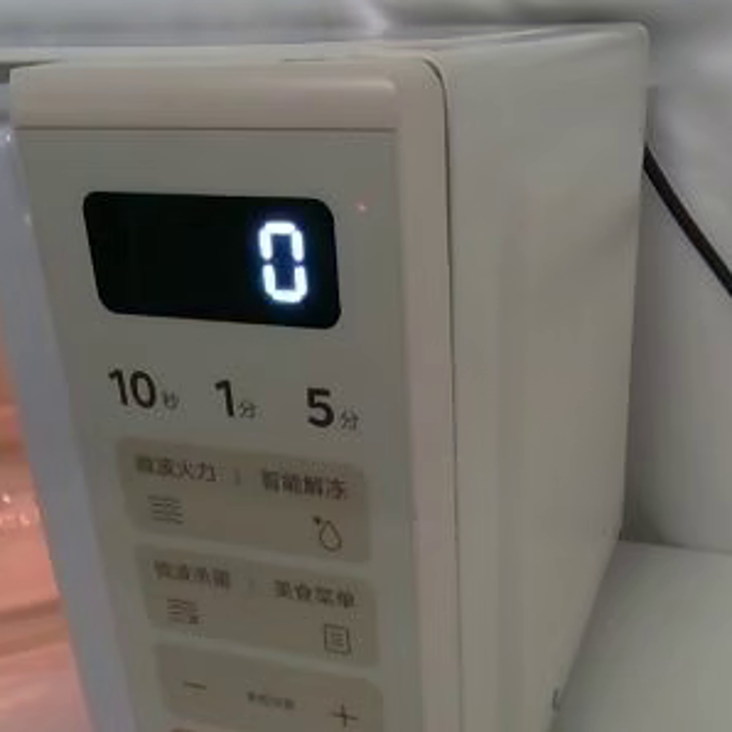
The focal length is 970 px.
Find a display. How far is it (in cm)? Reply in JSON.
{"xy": [219, 259], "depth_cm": 18.1}
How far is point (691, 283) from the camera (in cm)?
45.4
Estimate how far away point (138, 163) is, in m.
0.177
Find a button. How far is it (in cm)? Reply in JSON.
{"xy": [241, 693], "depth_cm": 22.8}
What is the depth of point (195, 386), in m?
0.195
